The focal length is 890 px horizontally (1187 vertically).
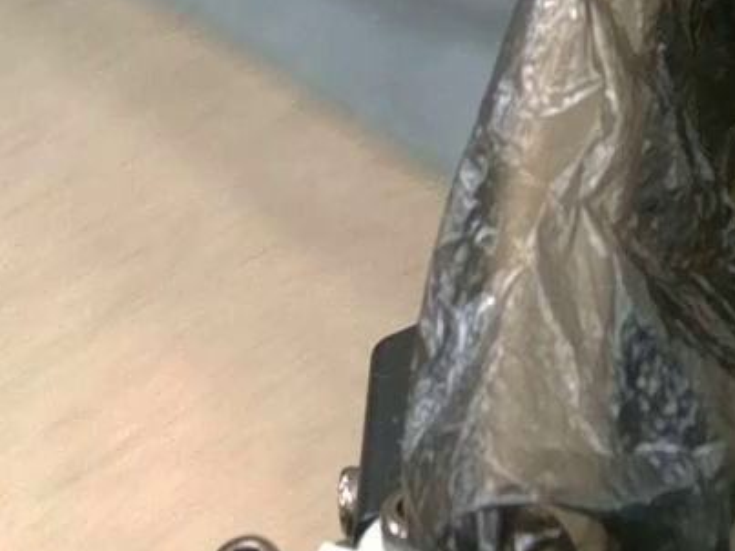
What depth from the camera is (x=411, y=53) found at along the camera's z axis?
67.7 cm

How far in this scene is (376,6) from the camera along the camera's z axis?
670 mm

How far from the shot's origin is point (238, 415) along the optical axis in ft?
2.234

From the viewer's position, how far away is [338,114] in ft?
2.740

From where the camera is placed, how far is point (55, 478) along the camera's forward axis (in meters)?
0.671

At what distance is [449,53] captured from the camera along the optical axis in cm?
63.9

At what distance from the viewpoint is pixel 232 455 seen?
65.5 centimetres

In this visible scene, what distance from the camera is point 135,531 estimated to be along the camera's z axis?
0.628 m

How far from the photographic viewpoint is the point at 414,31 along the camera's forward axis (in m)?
0.651
